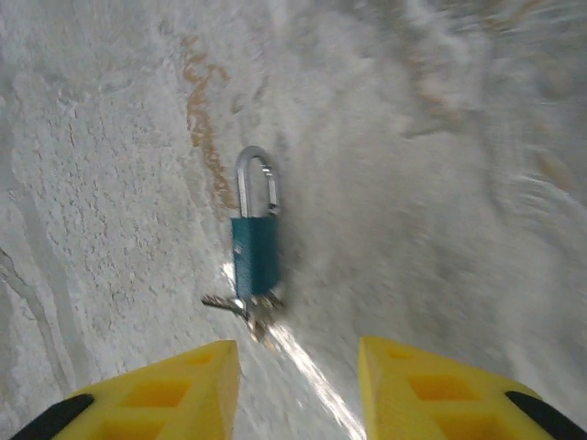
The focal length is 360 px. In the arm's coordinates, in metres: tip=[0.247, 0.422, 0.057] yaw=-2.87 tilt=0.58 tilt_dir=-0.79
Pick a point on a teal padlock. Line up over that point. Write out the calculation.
Teal padlock: pixel (255, 252)
Going straight down, the gripper lands at: (327, 326)
Error right in the picture ≈ -0.017 m
Error up in the picture ≈ 0.026 m
Picture right, in the arm's axes = (cos(yaw), sin(yaw)) = (cos(-2.87), sin(-2.87)) = (-0.963, -0.268)
Picture up, in the arm's axes = (-sin(yaw), cos(yaw)) = (0.268, -0.963)
Move = error right * picture right + error up * picture up = -0.017 * (-0.963, -0.268) + 0.026 * (0.268, -0.963) = (0.023, -0.020) m
New position = tip + move = (0.247, 0.422) + (0.023, -0.020) = (0.270, 0.402) m
Distance to move = sqrt(0.023^2 + (-0.020)^2) = 0.030 m
Already lined up (within 0.02 m)? 0.030 >= 0.02, so no
